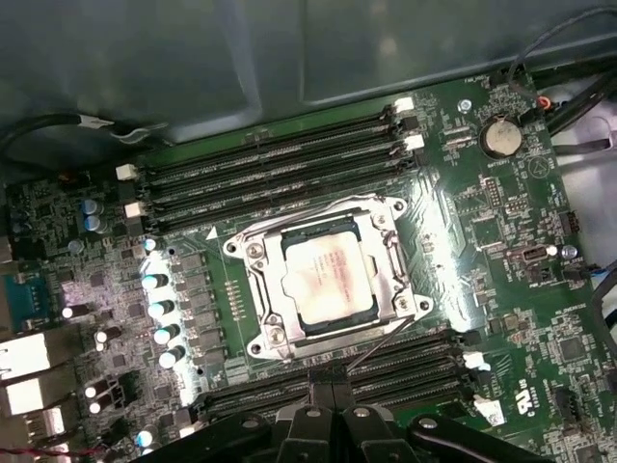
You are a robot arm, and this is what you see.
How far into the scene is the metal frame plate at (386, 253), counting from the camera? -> 20.4 cm
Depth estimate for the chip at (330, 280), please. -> 20.1 cm
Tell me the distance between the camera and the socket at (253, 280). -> 20.4 cm
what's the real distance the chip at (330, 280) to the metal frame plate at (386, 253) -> 3.3 cm
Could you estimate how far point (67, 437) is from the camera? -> 18.7 cm
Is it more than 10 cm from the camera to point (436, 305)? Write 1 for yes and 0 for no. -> 1
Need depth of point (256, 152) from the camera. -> 21.0 cm
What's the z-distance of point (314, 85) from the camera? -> 18.7 cm
